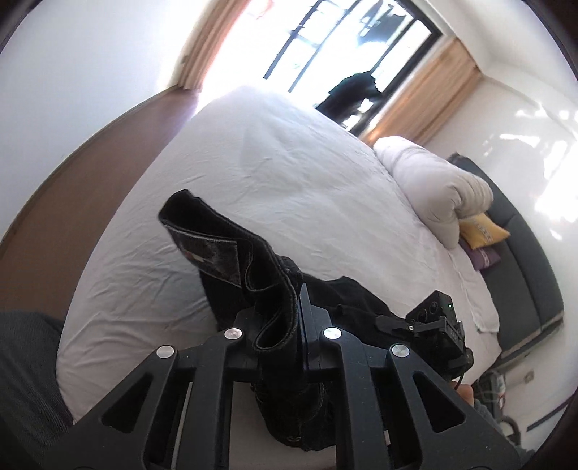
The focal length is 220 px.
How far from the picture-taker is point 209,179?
0.41 m

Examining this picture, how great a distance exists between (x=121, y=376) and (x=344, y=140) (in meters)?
1.56

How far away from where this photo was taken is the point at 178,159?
1.318 feet

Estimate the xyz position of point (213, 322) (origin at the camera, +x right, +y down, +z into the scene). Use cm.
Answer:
(-8.9, 10.6, 25.3)

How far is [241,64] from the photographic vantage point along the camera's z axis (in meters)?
2.16

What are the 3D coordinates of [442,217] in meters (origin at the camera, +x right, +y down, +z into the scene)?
(0.931, -0.115, 1.083)

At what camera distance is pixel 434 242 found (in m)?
1.13

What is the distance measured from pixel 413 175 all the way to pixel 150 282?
145.5 cm

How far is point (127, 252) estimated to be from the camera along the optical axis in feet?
0.79

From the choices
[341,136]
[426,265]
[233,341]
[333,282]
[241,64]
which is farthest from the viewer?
[241,64]

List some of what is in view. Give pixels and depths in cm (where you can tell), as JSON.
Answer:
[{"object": "white bed sheet", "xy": [289, 173], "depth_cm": 61.2}, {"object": "yellow cushion", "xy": [480, 231]}, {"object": "black jeans", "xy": [231, 253]}, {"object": "dark headboard", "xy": [523, 282]}, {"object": "rolled white duvet", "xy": [433, 188], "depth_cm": 105.6}]

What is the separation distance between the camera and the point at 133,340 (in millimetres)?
184

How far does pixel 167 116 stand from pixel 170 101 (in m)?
0.32

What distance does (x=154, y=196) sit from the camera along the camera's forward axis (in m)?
0.32

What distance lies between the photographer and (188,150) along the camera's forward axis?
17.14 inches

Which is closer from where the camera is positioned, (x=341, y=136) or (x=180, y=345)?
(x=180, y=345)

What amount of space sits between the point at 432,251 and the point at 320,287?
94.0cm

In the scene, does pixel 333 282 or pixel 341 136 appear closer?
pixel 333 282
